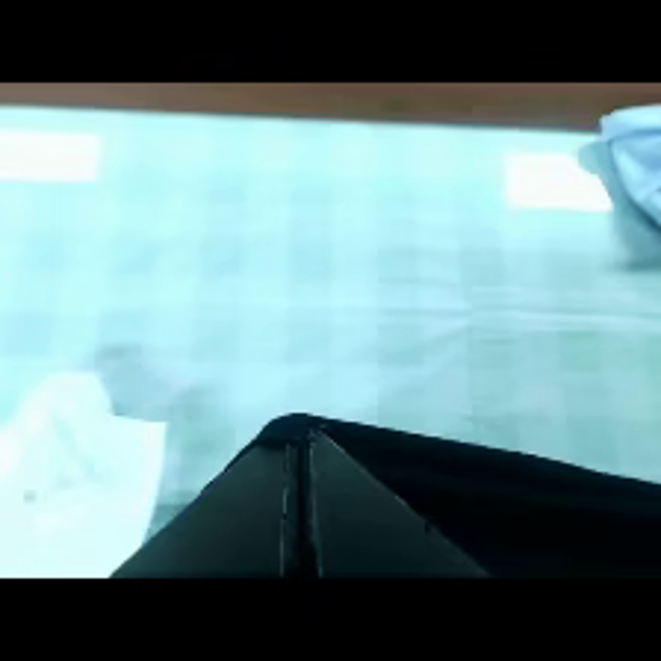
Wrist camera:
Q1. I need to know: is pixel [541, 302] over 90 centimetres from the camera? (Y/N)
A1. N

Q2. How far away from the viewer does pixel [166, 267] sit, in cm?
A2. approx. 60.0 centimetres

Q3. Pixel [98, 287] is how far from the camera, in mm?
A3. approx. 591 millimetres

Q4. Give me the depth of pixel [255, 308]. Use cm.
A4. approx. 59.4 centimetres

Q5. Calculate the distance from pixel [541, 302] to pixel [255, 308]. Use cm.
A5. approx. 24.7 centimetres

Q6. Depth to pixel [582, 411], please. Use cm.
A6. approx. 57.9 centimetres

